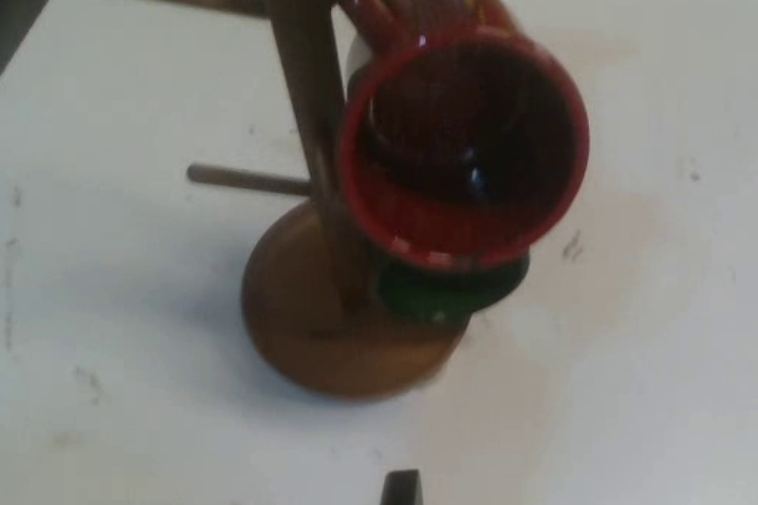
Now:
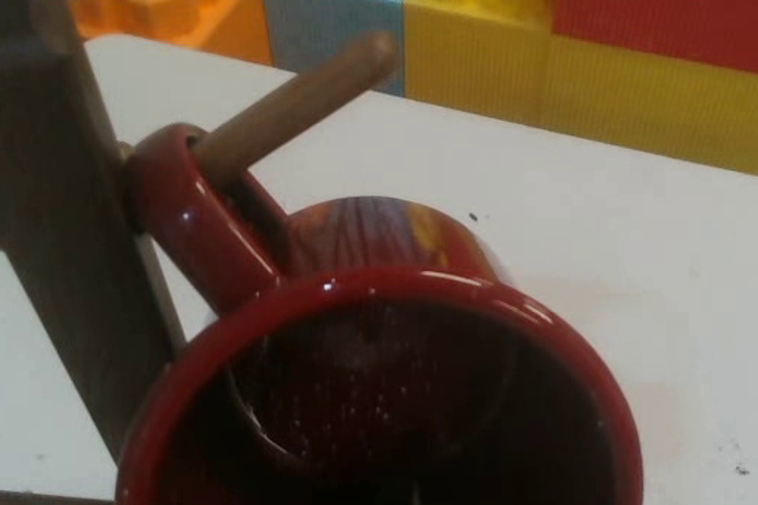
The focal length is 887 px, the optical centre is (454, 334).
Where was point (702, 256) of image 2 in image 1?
[684, 9]
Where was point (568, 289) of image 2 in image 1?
[574, 38]
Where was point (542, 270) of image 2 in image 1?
[553, 22]
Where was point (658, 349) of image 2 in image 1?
[641, 88]
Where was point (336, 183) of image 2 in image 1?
out of view
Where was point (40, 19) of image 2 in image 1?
out of view
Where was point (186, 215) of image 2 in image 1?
out of view
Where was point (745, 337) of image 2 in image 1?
[710, 77]
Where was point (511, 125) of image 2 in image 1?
out of view
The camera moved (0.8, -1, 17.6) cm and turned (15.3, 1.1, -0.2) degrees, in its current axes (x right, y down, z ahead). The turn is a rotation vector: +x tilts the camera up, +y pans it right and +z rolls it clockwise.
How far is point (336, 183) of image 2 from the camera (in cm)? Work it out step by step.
In image 1: out of view, so can't triangulate
Estimated depth ≈ 59.1 cm
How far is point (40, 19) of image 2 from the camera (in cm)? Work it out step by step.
In image 1: out of view, so can't triangulate
Estimated depth ≈ 13.6 cm
